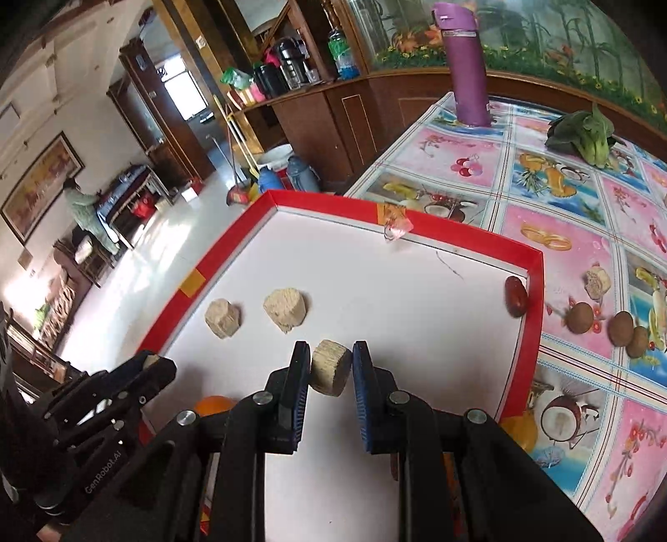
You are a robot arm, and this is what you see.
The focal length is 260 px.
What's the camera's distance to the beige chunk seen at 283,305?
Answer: Close to 17.4 centimetres.
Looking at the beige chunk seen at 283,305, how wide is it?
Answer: Close to 2.6 centimetres.
